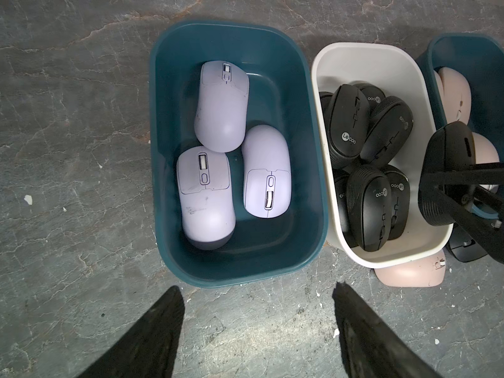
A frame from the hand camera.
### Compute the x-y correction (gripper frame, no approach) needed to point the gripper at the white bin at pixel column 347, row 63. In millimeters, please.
right: 117 and up: 91

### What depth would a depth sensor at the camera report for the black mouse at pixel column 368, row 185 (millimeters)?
236

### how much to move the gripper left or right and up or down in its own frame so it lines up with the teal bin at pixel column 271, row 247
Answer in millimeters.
right: 15 and down: 97

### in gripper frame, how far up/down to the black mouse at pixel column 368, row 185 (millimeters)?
down: 23

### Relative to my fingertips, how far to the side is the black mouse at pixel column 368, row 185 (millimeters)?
right: 121

